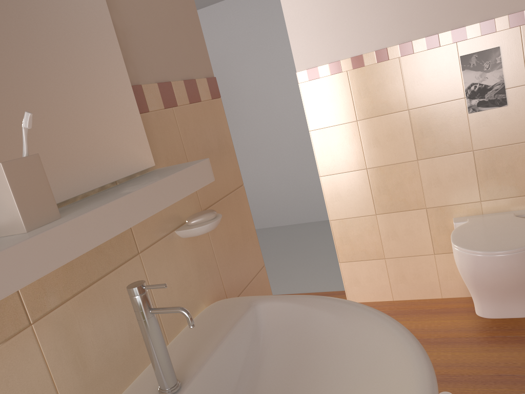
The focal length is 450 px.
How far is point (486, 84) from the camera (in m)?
2.163
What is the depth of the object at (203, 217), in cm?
105.9
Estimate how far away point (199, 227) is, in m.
1.048
